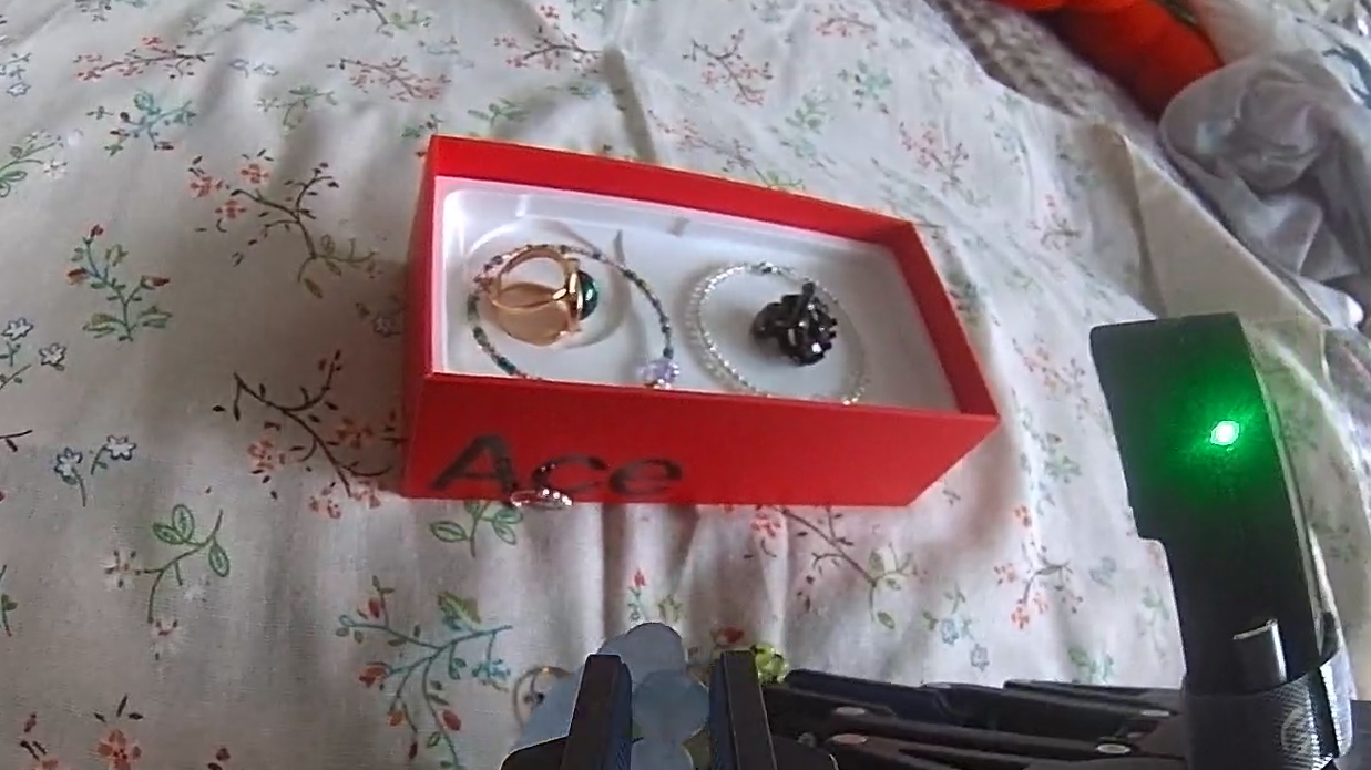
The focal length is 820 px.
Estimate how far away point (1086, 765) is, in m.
0.121
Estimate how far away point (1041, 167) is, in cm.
54.3
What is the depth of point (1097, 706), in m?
0.169
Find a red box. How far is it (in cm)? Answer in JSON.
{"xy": [678, 466], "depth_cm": 23.6}
